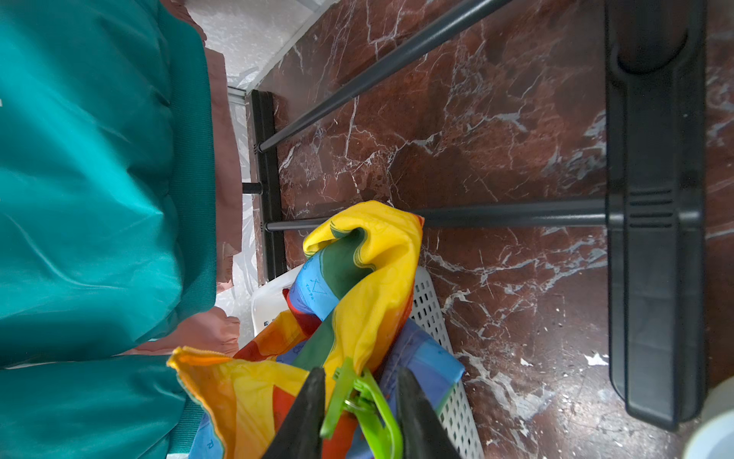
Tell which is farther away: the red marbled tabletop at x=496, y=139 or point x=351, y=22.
My answer is point x=351, y=22.
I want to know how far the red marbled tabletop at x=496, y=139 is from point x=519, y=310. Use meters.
Best guess: 0.142 metres.
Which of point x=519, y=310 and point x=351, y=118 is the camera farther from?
Looks like point x=351, y=118.
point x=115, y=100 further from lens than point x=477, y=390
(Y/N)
N
